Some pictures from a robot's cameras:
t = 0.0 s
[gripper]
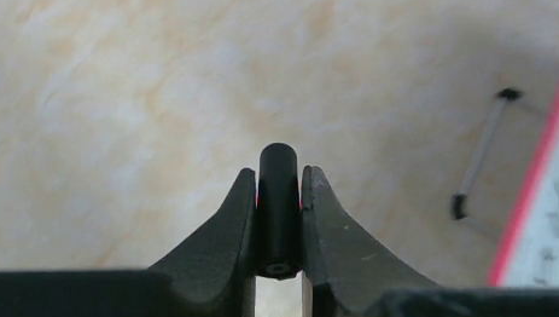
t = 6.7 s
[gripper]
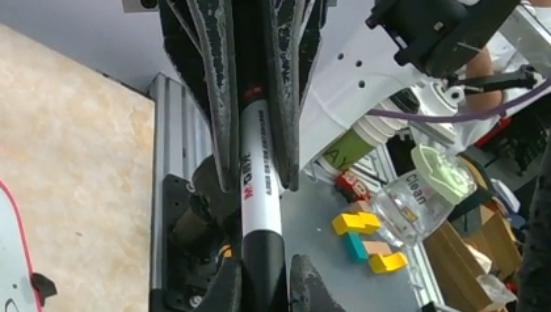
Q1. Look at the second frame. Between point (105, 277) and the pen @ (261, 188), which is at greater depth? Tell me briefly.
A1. point (105, 277)

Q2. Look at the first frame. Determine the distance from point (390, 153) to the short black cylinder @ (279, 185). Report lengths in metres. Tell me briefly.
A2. My estimate is 0.409m.

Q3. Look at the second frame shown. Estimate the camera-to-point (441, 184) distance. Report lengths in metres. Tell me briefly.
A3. 0.941m.

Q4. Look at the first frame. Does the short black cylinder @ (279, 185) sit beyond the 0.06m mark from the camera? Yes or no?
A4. yes

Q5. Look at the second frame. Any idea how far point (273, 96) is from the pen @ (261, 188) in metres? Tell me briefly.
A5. Somewhere around 0.026m.

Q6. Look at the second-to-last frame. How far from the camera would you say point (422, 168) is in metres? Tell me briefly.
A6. The depth is 0.531m.

